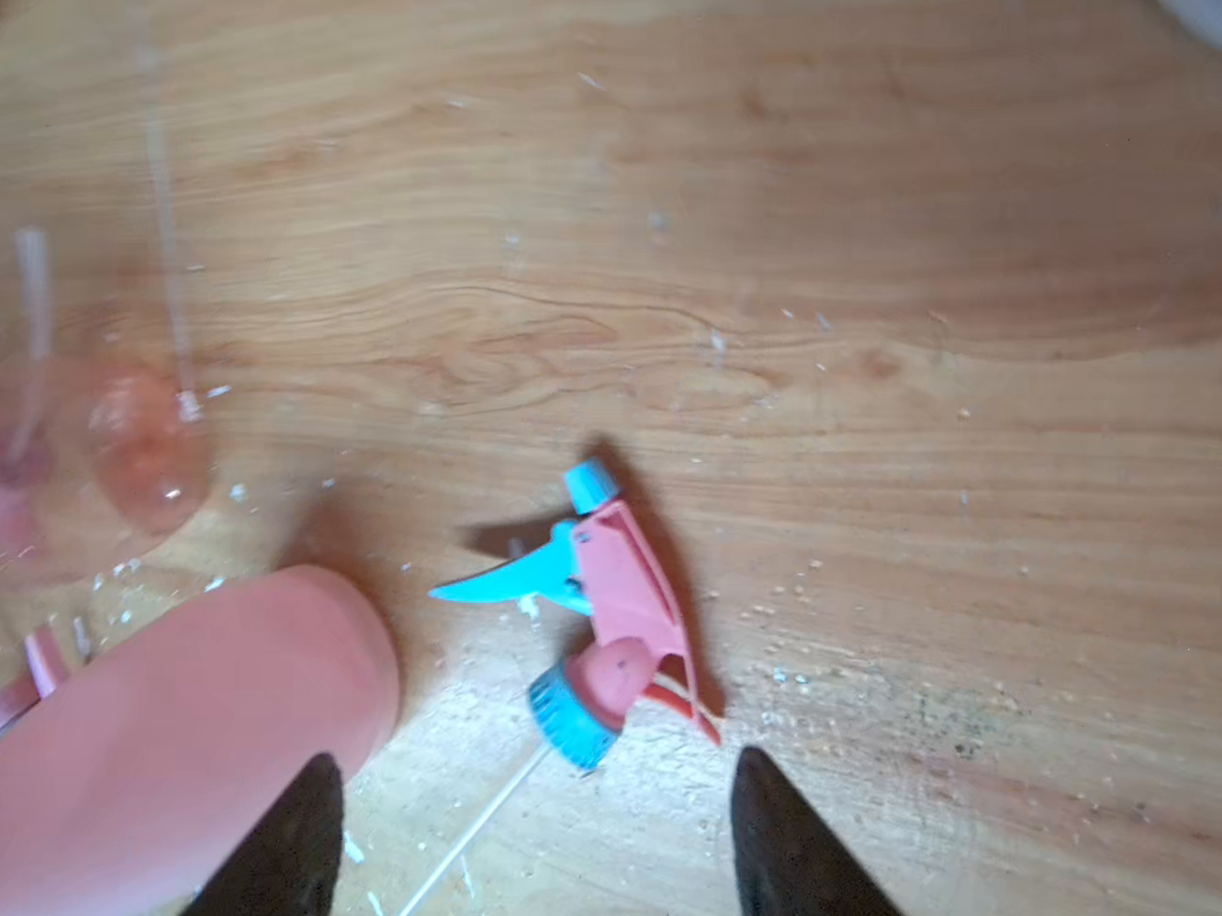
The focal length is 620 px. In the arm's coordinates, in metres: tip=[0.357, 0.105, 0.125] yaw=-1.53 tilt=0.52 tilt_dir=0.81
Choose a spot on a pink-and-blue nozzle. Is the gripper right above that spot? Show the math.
Pink-and-blue nozzle: pixel (615, 600)
Spot straight below the gripper: (678, 557)
Error right in the picture ≈ -0.017 m
Error up in the picture ≈ -0.011 m
Picture right, in the arm's axes = (cos(yaw), sin(yaw)) = (cos(-1.53), sin(-1.53)) = (0.041, -0.999)
Picture up, in the arm's axes = (-sin(yaw), cos(yaw)) = (0.999, 0.041)
Move = error right * picture right + error up * picture up = -0.017 * (0.041, -0.999) + (-0.011) * (0.999, 0.041) = (-0.012, 0.017) m
New position = tip + move = (0.357, 0.105) + (-0.012, 0.017) = (0.345, 0.122) m
Distance to move = sqrt((-0.012)^2 + 0.017^2) = 0.021 m
Lined up (within 0.02 m)? 0.021 >= 0.02, so no
